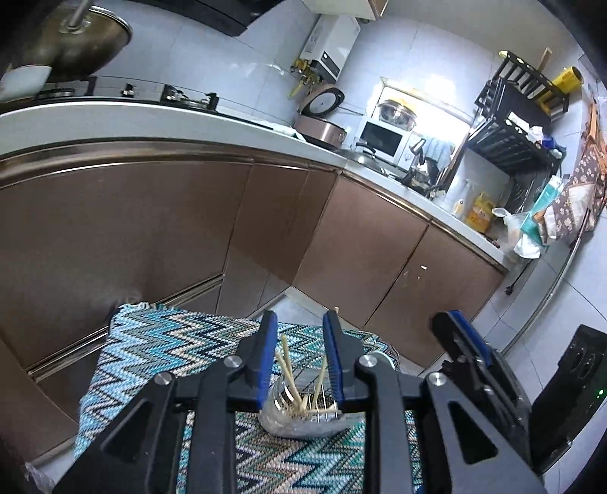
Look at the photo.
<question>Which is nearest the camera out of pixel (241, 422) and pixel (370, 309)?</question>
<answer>pixel (241, 422)</answer>
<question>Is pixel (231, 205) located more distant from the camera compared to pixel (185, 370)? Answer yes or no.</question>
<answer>yes</answer>
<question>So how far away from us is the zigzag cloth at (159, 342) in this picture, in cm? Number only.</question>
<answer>31.8</answer>
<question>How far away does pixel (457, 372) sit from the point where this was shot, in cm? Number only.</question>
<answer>11.1</answer>
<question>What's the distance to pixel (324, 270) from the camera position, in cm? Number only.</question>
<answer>115.5</answer>
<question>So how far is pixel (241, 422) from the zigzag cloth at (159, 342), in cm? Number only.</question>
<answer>18.5</answer>
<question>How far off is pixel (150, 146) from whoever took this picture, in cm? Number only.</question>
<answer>24.8</answer>
